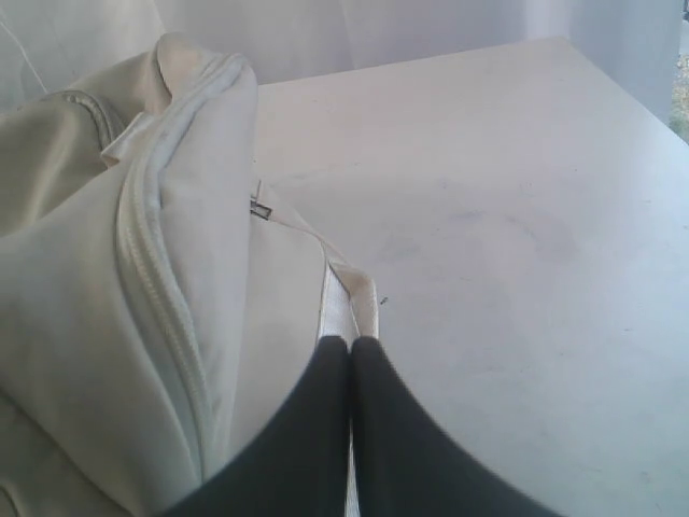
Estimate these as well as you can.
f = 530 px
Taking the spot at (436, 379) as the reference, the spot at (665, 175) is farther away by 0.116 m.
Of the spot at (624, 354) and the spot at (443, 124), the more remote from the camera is the spot at (443, 124).
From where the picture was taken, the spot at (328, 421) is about 0.081 m away.
